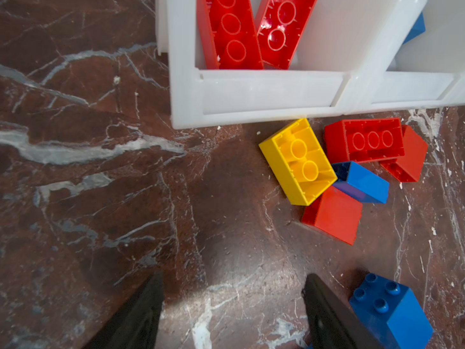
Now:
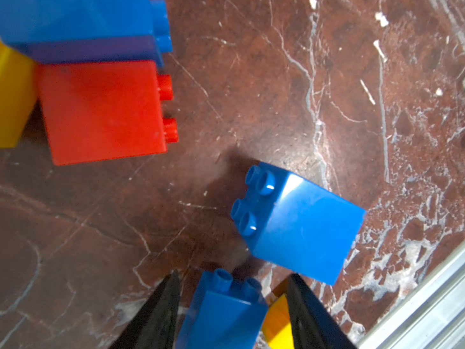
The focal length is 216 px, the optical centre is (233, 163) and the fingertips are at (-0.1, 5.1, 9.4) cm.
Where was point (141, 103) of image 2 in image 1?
[354, 219]
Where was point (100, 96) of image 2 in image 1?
[344, 208]
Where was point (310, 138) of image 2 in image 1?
[393, 273]
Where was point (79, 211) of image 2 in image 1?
[289, 249]
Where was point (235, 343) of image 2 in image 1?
out of view
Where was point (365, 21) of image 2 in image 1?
[427, 228]
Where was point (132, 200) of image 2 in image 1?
[311, 258]
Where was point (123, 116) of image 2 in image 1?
[345, 220]
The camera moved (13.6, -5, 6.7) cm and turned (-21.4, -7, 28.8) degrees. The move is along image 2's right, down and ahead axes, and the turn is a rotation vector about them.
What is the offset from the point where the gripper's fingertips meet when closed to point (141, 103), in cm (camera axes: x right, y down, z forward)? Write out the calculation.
Same point in image 1: (354, 219)
Lens distortion: small
With the camera's turn undone = (354, 219) rotated by (21.4, 7, -28.8) degrees = (387, 62)
Disparity in x = 387 - 141 = 246 px
Pixels from centre = 387 - 233 = 154 px
Depth = (focal length * move right - pixels from centre * move ahead) / disparity = (216 * 13.6 - 154 * 6.7) / 246 = (2937.6 - 1031.8) / 246 = 1905.8 / 246 = 7.7 cm
Right of the camera ~ -3.3 cm
Down from the camera ~ -2.0 cm
Offset = (right, down, depth) - fingertips = (-3.3, -2.0, 7.7) - (-0.1, 5.1, 9.4) = (-3.2, -7.1, -1.7) cm
Would the fingertips close on that exact spot? no
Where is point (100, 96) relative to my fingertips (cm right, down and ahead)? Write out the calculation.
Same point in image 1: (344, 208)
Lens distortion: small
With the camera's turn undone = (344, 208) rotated by (21.4, 7, -28.8) degrees = (373, 56)
Disparity in x = 373 - 100 = 273 px
Pixels from centre = 373 - 233 = 140 px
Depth = (focal length * move right - pixels from centre * move ahead) / disparity = (216 * 13.6 - 140 * 6.7) / 273 = (2937.6 - 938) / 273 = 1999.6 / 273 = 7.3 cm
Right of the camera ~ -4.5 cm
Down from the camera ~ -2.1 cm
Offset = (right, down, depth) - fingertips = (-4.5, -2.1, 7.3) - (-0.1, 5.1, 9.4) = (-4.4, -7.2, -2.1) cm
Would the fingertips close on that exact spot? no
